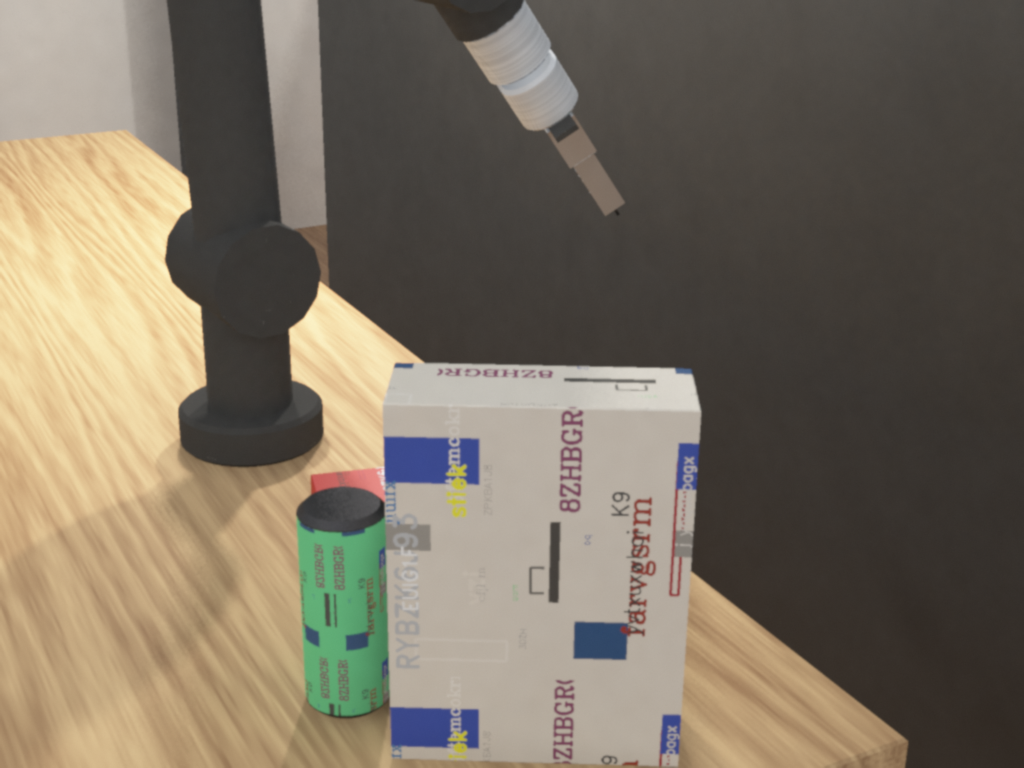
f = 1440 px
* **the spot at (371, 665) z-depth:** 85.9 cm
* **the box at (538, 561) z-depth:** 78.2 cm
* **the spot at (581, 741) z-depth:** 82.6 cm
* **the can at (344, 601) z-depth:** 83.6 cm
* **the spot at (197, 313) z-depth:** 154.4 cm
